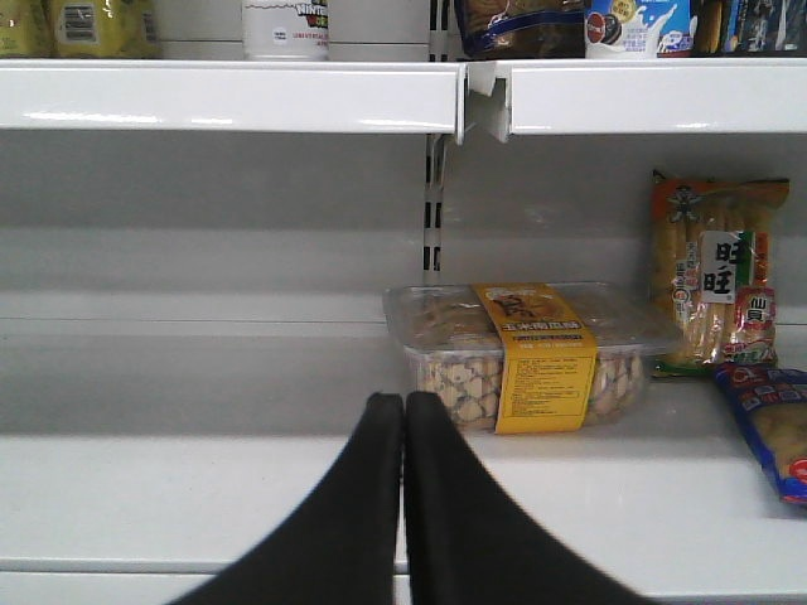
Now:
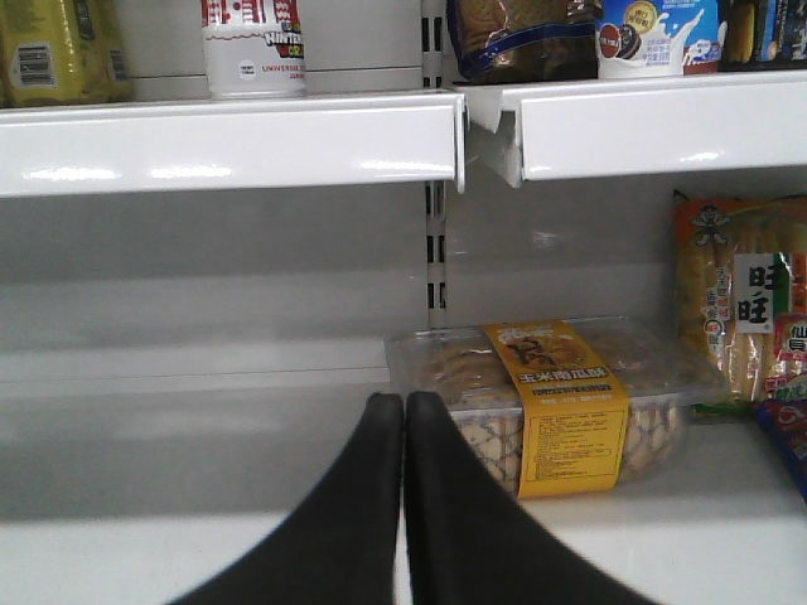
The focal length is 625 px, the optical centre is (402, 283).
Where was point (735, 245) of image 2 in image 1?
[705, 222]
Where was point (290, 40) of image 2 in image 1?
[318, 12]
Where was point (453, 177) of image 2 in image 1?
[453, 131]
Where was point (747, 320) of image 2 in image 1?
[711, 291]
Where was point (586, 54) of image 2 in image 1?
[576, 40]
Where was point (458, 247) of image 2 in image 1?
[453, 215]
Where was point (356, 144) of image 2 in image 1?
[374, 100]
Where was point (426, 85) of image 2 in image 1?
[432, 60]
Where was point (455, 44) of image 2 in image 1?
[461, 24]
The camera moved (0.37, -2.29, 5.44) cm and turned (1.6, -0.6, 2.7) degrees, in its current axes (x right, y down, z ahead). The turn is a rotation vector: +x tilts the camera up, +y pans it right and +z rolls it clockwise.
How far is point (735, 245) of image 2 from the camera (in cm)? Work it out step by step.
Same point in image 1: (705, 222)
Lens distortion: small
With the camera's turn undone = (705, 222) rotated by (-1.6, 0.6, -2.7) degrees = (709, 225)
Disparity in x = 709 - 735 = -26 px
Pixels from centre = 709 - 402 = 307 px
Depth = (focal length * move right - pixels from centre * move ahead) / disparity = (625 * 0.37 - 307 * 5.44) / (-26) = (231.25 - 1670.08) / (-26) = -1438.83 / (-26) = 55.3 cm
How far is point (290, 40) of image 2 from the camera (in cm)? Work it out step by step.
Same point in image 1: (318, 12)
Lens distortion: small
With the camera's turn undone = (318, 12) rotated by (-1.6, 0.6, -2.7) degrees = (313, 37)
Disparity in x = 313 - 290 = 23 px
Pixels from centre = 313 - 402 = -89 px
Depth = (focal length * move right - pixels from centre * move ahead) / disparity = (625 * 0.37 - (-89) * 5.44) / 23 = (231.25 - (-484.16)) / 23 = 715.41 / 23 = 31.1 cm
